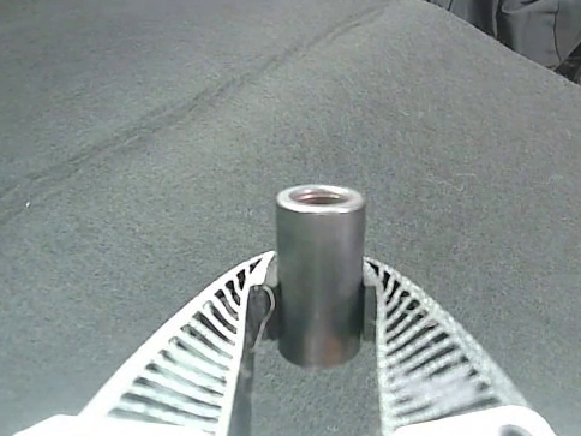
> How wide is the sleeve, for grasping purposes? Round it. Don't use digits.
two centimetres
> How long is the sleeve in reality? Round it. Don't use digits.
four centimetres
